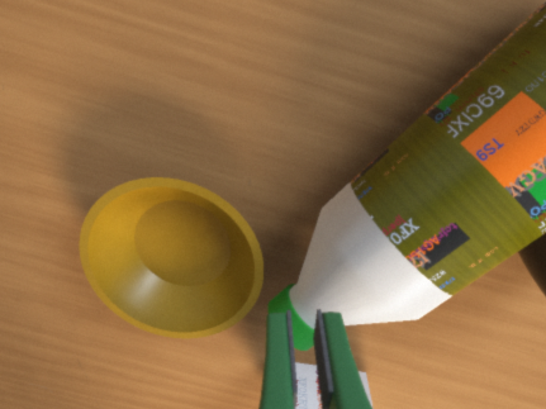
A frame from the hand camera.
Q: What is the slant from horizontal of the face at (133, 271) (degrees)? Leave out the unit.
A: 52
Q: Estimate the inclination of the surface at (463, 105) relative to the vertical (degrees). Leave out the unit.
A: 19
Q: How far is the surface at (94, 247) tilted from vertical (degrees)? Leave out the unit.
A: 30
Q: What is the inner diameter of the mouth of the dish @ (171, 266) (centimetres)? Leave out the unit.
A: 8.2
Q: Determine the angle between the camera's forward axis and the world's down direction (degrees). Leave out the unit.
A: 23
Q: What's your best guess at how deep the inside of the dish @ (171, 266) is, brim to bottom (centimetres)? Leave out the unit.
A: 2.2
